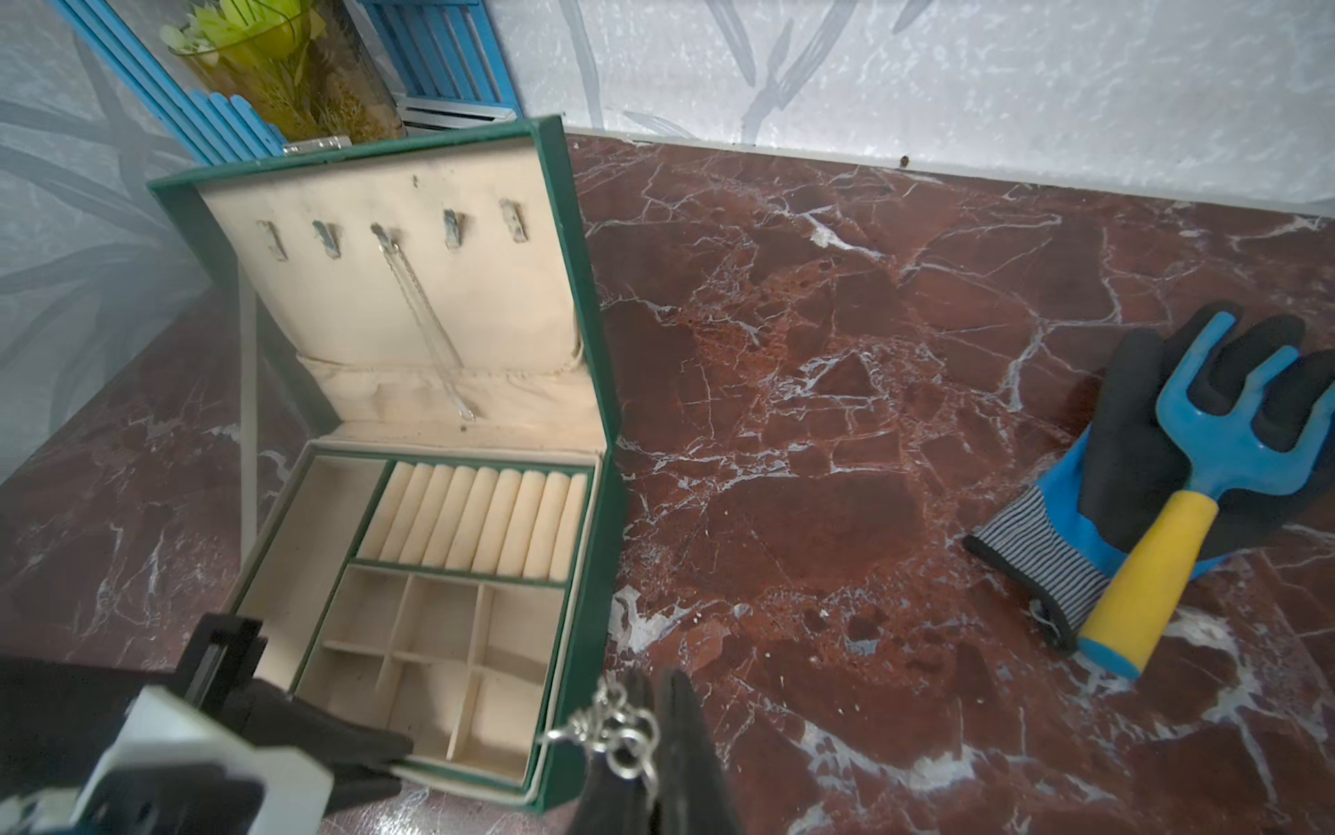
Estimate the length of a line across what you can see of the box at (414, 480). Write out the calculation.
Real span ≈ 22.8 cm
Opposite edges: (274, 507), (614, 442)
Span in pixels = sqrt((614 - 274)^2 + (507 - 442)^2) = 346 px
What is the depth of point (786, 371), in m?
0.369
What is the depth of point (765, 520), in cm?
31.6
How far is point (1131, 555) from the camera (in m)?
0.253
